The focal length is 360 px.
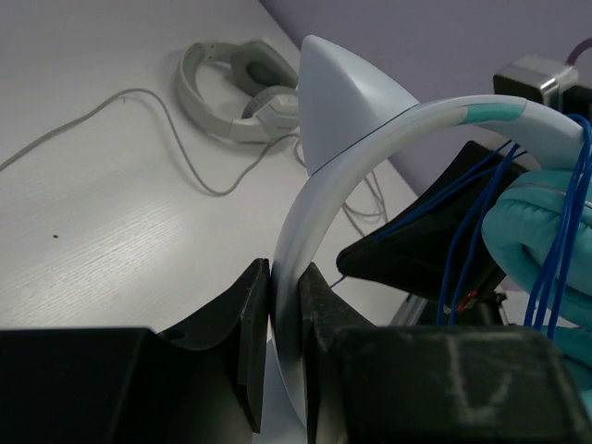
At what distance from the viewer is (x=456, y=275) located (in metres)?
0.240

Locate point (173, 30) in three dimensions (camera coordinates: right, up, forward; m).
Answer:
(-0.213, 0.334, 0.610)

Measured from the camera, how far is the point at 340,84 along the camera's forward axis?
0.113 meters

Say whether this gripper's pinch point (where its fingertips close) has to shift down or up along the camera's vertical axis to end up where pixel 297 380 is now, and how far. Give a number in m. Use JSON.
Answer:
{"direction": "down", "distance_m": 0.037}

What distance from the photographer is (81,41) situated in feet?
1.639

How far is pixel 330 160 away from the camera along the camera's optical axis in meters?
0.120

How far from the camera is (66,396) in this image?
3.0 centimetres

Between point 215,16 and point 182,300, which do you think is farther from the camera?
point 215,16

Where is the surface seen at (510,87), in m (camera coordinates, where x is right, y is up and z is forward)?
(0.131, 0.087, 0.222)

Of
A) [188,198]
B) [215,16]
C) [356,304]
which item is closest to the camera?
[188,198]

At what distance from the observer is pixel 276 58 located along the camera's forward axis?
1.911 feet

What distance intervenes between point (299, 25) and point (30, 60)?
1.773ft

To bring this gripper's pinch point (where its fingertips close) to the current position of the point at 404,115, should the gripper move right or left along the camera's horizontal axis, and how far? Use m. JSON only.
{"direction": "right", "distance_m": 0.039}

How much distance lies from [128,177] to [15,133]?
0.121 metres

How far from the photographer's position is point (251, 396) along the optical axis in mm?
87

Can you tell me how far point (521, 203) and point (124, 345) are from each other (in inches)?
6.24

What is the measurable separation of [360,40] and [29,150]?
62.1cm

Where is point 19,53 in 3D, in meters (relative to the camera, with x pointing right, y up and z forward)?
(-0.344, 0.214, 0.442)

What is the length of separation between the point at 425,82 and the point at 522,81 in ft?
1.787

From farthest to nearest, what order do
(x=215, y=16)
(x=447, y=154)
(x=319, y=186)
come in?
(x=447, y=154), (x=215, y=16), (x=319, y=186)

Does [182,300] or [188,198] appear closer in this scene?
[182,300]

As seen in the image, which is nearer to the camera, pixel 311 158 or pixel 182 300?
pixel 311 158

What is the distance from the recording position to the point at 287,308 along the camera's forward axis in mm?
123

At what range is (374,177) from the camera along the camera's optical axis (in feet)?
2.454

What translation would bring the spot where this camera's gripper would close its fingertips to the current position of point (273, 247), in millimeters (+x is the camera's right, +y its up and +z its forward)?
(-31, -13, 377)

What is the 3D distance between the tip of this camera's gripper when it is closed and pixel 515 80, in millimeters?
185

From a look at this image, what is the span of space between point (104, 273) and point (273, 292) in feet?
1.080
